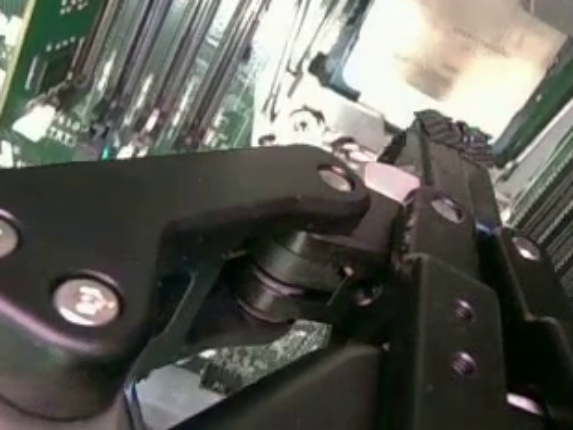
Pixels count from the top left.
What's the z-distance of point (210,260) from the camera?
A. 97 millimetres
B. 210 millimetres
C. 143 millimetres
A
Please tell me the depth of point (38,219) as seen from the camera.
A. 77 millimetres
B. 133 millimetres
A
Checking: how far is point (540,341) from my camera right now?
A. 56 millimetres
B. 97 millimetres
B
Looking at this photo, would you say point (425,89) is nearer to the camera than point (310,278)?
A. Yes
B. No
B
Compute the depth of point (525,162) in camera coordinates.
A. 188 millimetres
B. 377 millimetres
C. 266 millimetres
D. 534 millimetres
A
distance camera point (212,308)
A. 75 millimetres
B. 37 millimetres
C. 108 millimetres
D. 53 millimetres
C
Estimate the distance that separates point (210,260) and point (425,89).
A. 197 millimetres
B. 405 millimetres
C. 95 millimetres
C
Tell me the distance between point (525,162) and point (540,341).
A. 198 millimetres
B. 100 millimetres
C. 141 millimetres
B
